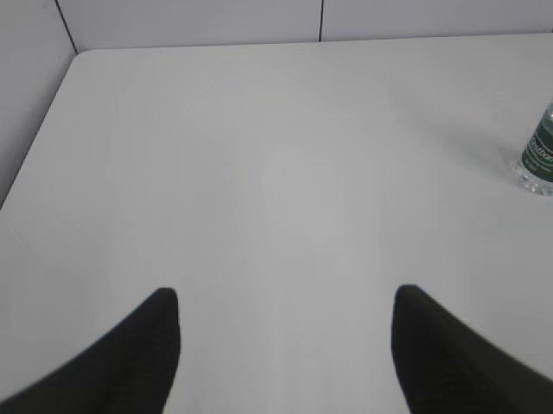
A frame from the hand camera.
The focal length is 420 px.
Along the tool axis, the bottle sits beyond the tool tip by 35 cm.
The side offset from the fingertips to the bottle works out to 28 cm right.
